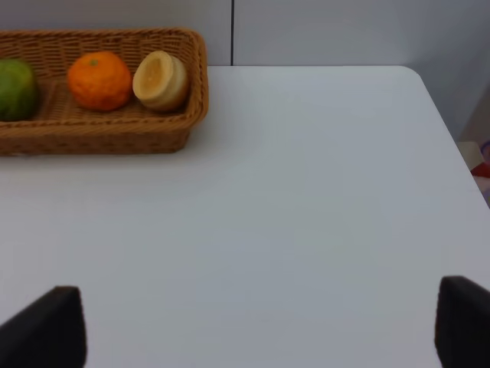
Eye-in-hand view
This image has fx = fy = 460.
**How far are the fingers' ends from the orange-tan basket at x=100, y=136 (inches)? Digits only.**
17.0

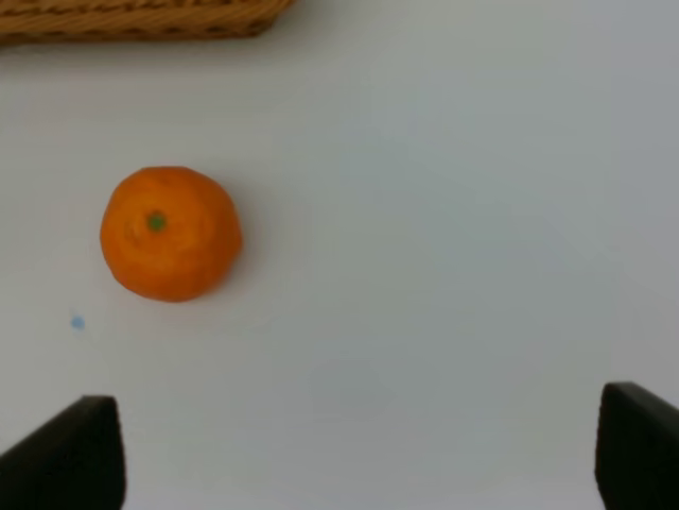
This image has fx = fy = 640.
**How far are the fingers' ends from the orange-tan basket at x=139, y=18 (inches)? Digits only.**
12.1

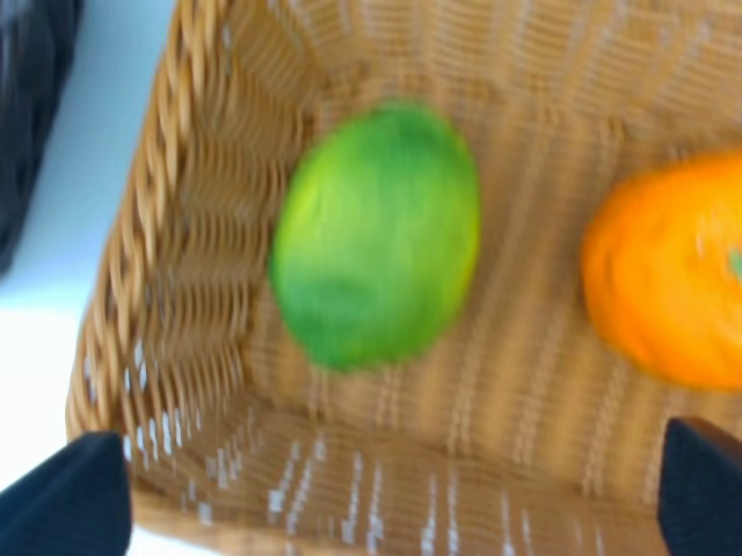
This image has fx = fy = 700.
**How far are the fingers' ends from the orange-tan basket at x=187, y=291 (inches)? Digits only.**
4.3

